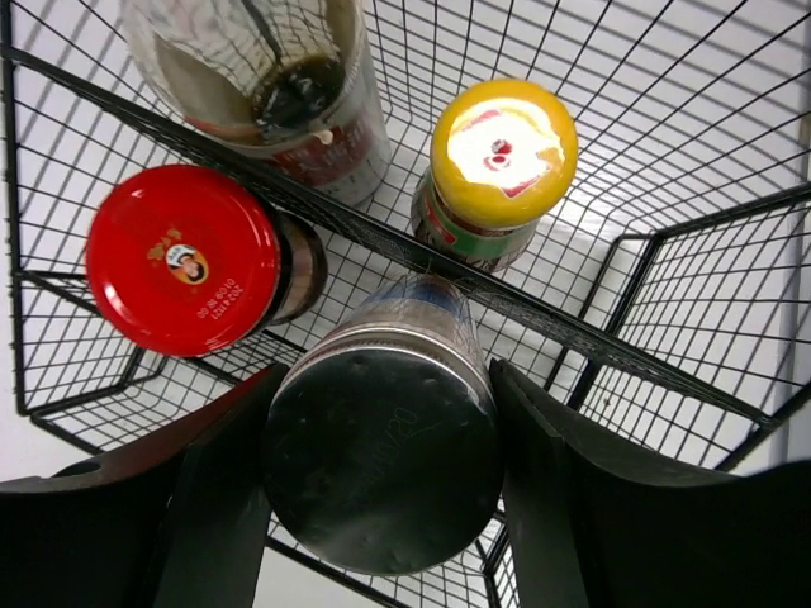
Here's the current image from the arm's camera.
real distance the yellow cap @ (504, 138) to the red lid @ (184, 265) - 4.5 inches
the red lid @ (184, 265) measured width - 2.5 inches
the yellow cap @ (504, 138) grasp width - 1.2 inches
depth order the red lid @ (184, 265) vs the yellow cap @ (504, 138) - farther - the red lid
